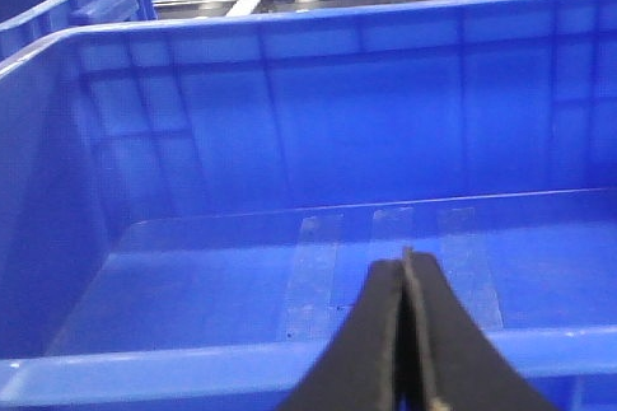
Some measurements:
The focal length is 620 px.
1. How far does the hand have to reach forward to get level with the blue crate at column 201, row 180, in centimetres? Leave out the unit.
34.4
2. How far do the fingertips need to slide left or right to match up with the blue crate at column 201, row 180, in centimetres? Leave out the unit. Positive means right.
-15.3
